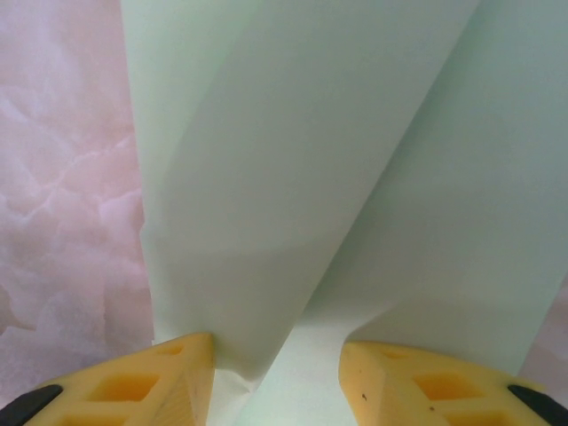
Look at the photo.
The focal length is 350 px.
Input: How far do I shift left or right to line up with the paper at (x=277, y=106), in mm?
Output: Left by 2 mm
